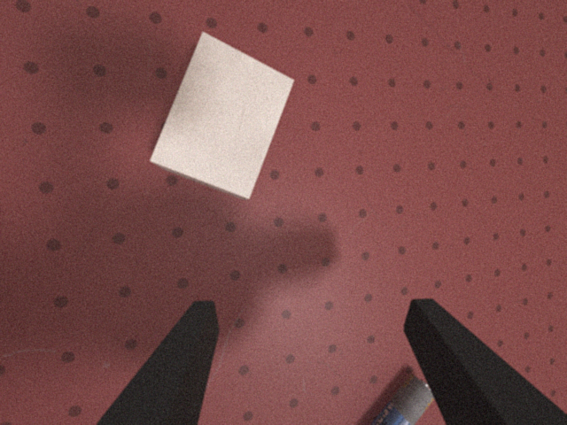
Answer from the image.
<question>Please report the distance between the fingertips and the battery. Use m. Reply in plain English.</question>
<answer>approx 0.098 m</answer>
<question>Determine whether the gripper is lined up with the spot at pixel 337,321 to a tolerance of 0.021 m.</question>
<answer>no</answer>
<question>sideways and vertical correction to aim the gripper at the block (m)? Reply in plain English.</question>
<answer>Go 0.034 m to the left and 0.064 m up.</answer>
<question>Tell me the sideways distance I'd have to cover to line up with the spot at pixel 275,187. Use m. Reply in plain English.</question>
<answer>From here, 0.015 m to the left.</answer>
<question>Is the gripper's aim off the spot at pixel 245,165 by no more than 0.03 m?</question>
<answer>no</answer>
<question>How far must the end effector move forward until its tips are level with the block (m)? Reply in plain English.</question>
<answer>That'd be 0.037 m.</answer>
